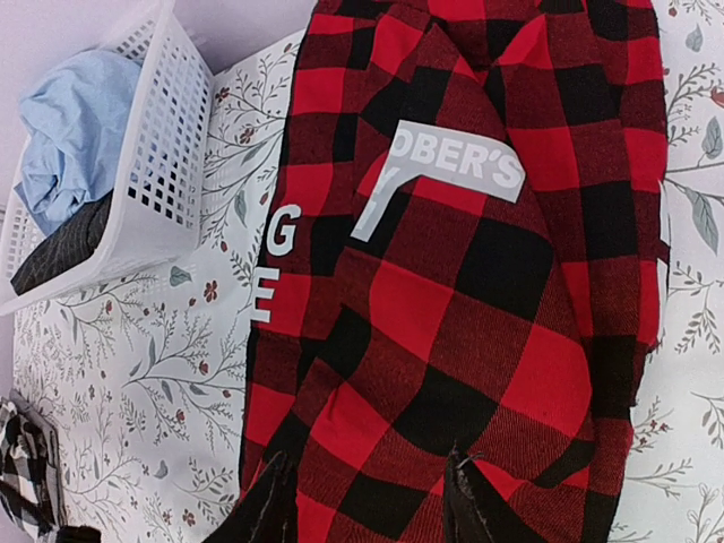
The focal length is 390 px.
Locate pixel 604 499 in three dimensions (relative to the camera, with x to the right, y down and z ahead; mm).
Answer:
(111, 106, 132)

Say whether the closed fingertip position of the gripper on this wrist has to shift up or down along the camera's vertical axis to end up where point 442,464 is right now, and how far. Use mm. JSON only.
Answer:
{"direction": "down", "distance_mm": 44}

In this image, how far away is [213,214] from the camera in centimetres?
30.1

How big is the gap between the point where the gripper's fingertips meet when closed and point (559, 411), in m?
0.095

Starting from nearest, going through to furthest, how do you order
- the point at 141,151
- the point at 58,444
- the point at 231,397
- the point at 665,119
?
1. the point at 665,119
2. the point at 141,151
3. the point at 231,397
4. the point at 58,444

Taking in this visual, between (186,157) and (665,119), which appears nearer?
(665,119)

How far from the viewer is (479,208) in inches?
6.82

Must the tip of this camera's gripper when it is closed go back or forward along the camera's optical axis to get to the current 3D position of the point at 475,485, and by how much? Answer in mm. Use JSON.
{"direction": "back", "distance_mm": 22}

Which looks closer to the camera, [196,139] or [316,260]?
[316,260]

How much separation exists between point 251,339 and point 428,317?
13.0 cm

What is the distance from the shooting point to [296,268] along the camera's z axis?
0.778 ft

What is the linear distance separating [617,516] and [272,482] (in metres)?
0.190

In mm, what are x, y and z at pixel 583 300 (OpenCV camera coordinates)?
(104, 15, 164)

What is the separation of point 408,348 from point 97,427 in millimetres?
382

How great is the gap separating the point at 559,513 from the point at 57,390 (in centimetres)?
57.7

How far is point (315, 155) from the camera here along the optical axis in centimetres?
24.4

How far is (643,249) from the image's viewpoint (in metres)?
0.150

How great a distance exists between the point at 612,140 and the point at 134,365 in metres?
0.415

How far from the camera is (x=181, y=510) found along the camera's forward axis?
0.871 feet

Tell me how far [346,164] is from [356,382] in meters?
0.129

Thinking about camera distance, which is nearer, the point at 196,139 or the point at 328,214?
the point at 328,214

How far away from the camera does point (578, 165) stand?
0.177 m

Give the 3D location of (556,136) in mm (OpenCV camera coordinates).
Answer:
(105, -73, 185)

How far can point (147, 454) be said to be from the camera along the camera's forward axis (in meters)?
0.293

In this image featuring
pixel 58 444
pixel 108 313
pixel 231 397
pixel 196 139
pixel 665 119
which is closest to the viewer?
pixel 665 119

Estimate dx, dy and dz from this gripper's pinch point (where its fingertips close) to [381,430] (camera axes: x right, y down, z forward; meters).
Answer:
(0.007, 0.029, 0.090)

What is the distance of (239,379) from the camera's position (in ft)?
0.853
